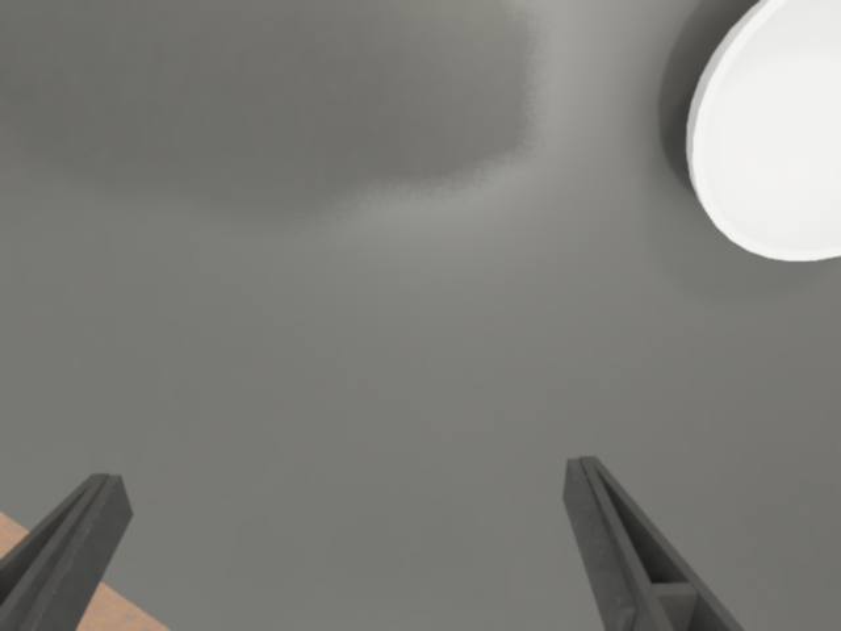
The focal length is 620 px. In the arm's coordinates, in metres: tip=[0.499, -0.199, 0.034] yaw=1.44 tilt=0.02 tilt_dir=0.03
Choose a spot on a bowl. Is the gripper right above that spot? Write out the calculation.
Bowl: at (773, 130)
Spot straight below the gripper: (373, 203)
Offset right in the image ≈ 0.132 m
Offset up in the image ≈ 0.023 m
Image right, in the arm's axes = (cos(yaw), sin(yaw)) = (cos(1.44), sin(1.44)) = (0.130, 0.991)
Image up, in the arm's axes = (-sin(yaw), cos(yaw)) = (-0.991, 0.130)
Move = offset right × image right + offset up × image up = 0.132 × (0.130, 0.991) + 0.023 × (-0.991, 0.130) = (-0.006, 0.134) m
New position = tip + move = (0.499, -0.199) + (-0.006, 0.134) = (0.493, -0.065) m
Distance to move = √((-0.006)² + 0.134²) = 0.134 m
Lined up (within 0.02 m)? 0.134 ≥ 0.02, so no
